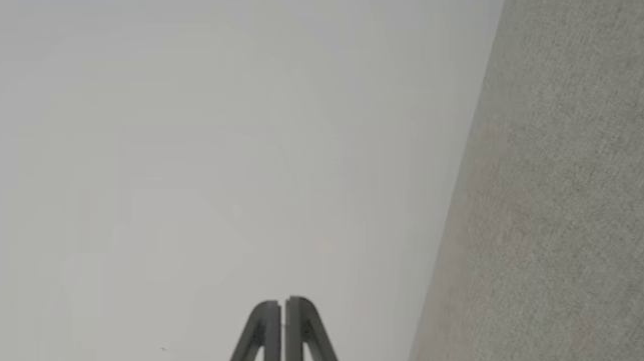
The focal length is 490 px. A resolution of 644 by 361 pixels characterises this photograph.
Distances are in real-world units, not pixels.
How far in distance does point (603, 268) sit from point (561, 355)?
0.050 m

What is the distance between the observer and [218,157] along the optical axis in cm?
55.2

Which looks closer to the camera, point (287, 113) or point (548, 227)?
point (548, 227)

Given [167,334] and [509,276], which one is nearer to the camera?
[509,276]

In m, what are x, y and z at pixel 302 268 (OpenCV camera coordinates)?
(-0.023, 0.111, 0.613)

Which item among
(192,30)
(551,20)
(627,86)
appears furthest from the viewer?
(192,30)

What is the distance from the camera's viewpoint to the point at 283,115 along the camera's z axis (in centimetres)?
54.9

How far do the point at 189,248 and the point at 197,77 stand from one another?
0.650 ft

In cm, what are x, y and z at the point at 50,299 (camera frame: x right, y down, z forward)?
(-33.9, 14.9, 58.4)

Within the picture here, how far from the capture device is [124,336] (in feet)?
2.006

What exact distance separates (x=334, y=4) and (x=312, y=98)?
0.095 metres

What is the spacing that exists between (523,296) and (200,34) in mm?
391

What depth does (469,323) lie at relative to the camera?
346mm

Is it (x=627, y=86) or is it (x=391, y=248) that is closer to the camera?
(x=627, y=86)

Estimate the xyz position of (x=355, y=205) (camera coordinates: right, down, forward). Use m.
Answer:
(0.039, 0.031, 0.598)

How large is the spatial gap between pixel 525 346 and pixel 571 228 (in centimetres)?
7.1

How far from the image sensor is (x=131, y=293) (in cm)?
59.1

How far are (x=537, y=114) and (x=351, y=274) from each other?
1.265ft

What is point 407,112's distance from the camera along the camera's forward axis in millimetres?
571

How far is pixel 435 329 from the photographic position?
427 mm

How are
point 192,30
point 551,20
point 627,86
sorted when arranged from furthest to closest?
point 192,30 → point 551,20 → point 627,86

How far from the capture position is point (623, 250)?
20.2 centimetres

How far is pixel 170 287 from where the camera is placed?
23.30 inches
